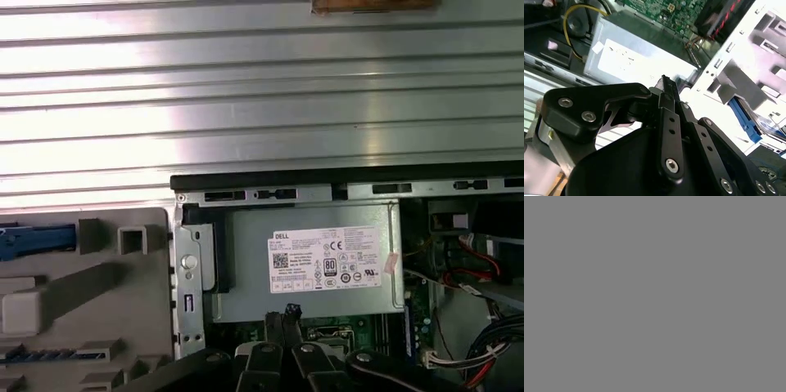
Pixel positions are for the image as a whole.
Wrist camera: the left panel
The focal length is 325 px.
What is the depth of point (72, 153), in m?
0.376
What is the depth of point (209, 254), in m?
0.209
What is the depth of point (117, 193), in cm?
37.6
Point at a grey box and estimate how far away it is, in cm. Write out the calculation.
Pixel: (312, 262)
Edge pixels: (303, 207), (309, 317)
Size in pixels = sqrt((309 - 303)^2 + (317 - 207)^2) = 110 px
True size ≈ 7.6 cm
Depth = focal length * true size / size in pixels = 325 * 7.6 / 110 = 22.5 cm
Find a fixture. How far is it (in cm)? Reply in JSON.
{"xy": [81, 303], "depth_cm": 30.3}
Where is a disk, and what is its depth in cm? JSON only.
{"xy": [37, 239], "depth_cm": 27.7}
